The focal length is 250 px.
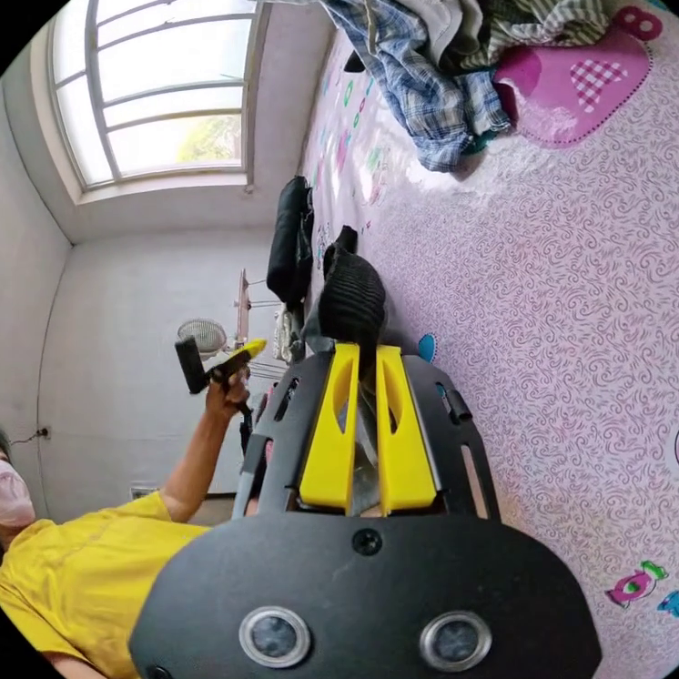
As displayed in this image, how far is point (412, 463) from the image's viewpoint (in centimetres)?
6.5

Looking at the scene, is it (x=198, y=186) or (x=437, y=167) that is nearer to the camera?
(x=437, y=167)

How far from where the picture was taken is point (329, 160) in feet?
2.65

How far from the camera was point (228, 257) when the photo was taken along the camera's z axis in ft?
7.87

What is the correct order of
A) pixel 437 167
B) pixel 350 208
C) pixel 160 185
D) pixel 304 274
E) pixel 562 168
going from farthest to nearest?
pixel 160 185
pixel 304 274
pixel 350 208
pixel 437 167
pixel 562 168

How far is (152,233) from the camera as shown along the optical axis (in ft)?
7.22

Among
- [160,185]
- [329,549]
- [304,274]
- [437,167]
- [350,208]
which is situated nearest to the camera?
[329,549]

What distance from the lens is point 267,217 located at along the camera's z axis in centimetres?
252.2

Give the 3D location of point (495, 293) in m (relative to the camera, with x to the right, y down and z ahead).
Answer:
(0.128, -0.039, 0.183)

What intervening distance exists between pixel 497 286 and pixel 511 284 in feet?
0.05

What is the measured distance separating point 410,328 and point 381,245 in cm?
16.3

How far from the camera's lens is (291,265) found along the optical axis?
112.0 centimetres

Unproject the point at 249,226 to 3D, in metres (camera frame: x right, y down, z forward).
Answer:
(-1.001, -1.235, 2.570)

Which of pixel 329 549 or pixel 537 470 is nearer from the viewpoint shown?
pixel 329 549

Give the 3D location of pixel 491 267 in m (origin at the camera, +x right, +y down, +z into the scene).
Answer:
(0.127, -0.062, 0.187)

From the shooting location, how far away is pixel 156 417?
1770 mm

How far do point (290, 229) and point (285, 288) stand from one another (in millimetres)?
288

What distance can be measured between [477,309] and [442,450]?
0.576 ft

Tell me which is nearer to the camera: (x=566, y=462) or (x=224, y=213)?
(x=566, y=462)

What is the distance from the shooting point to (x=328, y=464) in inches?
2.59

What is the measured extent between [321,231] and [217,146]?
1.87 metres

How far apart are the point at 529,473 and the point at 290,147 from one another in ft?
8.26

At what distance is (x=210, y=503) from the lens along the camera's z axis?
1.74 meters
